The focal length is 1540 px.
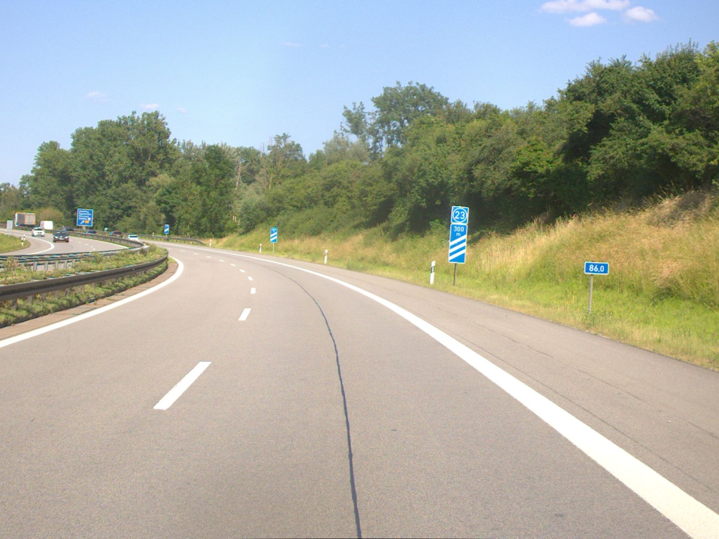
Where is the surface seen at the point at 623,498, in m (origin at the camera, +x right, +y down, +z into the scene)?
(1.61, 1.39, 9.43)

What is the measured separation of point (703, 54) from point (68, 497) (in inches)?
1928

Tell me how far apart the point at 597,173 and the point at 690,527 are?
63098 mm

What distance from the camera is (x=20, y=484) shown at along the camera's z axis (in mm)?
10024

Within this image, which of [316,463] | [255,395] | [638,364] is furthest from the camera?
[638,364]

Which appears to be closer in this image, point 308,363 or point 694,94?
point 308,363

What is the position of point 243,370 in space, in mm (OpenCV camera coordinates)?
(-1432, 1239, 19048)

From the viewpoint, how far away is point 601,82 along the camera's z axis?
65.1m

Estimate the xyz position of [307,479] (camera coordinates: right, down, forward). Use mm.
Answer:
(-350, 1392, 10290)

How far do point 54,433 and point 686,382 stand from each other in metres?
7.65

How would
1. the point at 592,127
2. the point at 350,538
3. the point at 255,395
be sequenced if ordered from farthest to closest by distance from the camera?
the point at 592,127
the point at 255,395
the point at 350,538

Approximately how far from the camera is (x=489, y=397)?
51.8ft

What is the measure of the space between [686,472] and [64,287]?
85.5 feet

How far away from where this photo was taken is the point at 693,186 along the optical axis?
55492 millimetres

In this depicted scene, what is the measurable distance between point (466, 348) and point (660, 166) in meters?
38.8

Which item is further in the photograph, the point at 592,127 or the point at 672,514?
the point at 592,127

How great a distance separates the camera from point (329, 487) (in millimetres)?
9899

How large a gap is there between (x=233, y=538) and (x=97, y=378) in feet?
33.8

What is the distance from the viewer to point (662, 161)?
55100 mm

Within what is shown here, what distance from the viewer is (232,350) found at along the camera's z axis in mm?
22966

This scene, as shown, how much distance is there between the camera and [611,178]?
69.4 meters

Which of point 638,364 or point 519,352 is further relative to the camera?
point 519,352

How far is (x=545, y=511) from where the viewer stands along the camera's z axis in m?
8.94
